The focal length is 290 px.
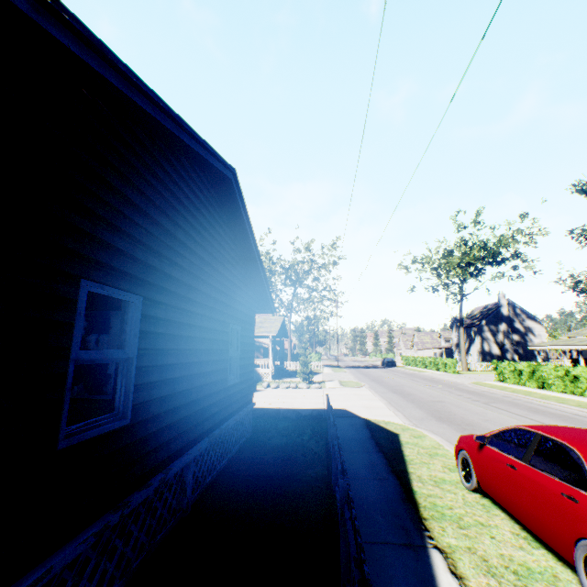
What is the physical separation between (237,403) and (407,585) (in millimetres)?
5713

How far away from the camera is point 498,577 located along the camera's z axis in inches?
143

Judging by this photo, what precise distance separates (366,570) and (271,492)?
4.51 metres

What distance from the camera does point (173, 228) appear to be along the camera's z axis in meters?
4.87

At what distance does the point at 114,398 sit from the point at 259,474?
6.87 meters

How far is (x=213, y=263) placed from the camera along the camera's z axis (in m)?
6.66

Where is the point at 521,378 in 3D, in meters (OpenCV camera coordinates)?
(18.27, 6.80, 23.53)

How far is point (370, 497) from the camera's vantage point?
5613mm

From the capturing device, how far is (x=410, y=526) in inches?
184

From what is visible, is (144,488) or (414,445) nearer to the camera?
(144,488)

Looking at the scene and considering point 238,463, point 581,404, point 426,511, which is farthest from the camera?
point 581,404

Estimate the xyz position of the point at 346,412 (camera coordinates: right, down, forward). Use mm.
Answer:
(2437, 5489, 13562)

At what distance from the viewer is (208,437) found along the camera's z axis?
607 centimetres

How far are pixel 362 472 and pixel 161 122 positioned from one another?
7.67 m

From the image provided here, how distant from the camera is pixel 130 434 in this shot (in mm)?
3686

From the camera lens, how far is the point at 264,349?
5191 centimetres

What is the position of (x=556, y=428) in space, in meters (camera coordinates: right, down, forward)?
(4.05, 2.08, 4.52)

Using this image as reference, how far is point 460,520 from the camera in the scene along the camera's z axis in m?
4.85

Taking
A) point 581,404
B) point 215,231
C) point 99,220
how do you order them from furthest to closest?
1. point 581,404
2. point 215,231
3. point 99,220

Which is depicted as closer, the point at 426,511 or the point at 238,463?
the point at 426,511

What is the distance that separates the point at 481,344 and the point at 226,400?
172ft

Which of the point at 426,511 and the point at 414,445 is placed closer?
the point at 426,511

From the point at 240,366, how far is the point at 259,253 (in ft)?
11.3
